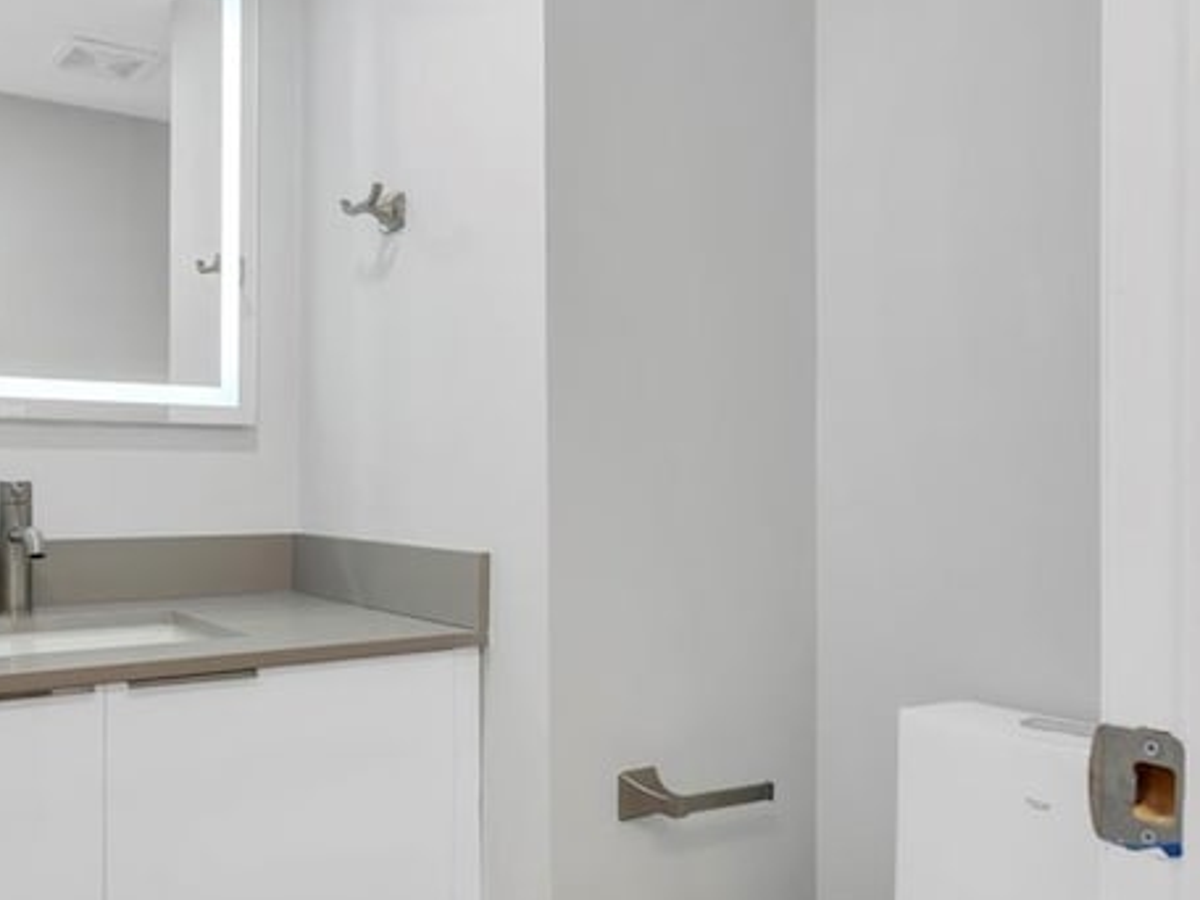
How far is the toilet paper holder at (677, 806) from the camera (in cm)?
163.9
